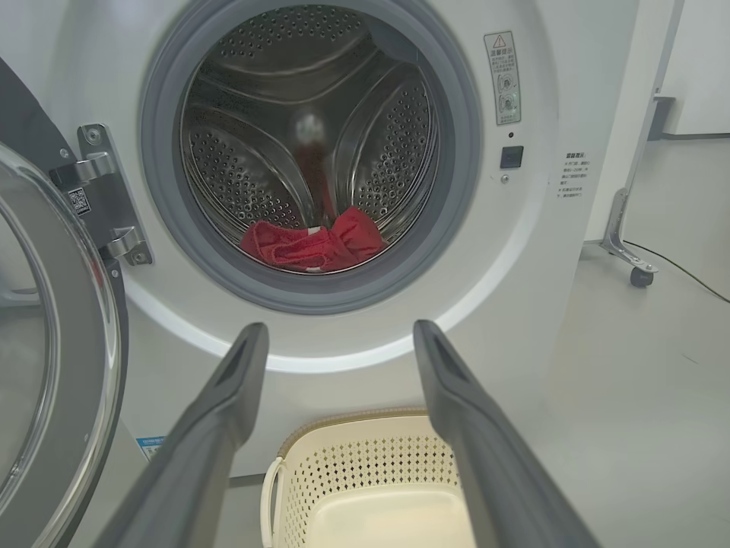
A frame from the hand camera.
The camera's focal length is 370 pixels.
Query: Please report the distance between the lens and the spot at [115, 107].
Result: ~0.292 metres
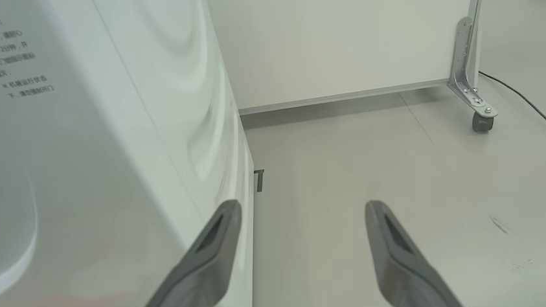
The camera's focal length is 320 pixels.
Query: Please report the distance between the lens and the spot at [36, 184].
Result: ~0.225 metres
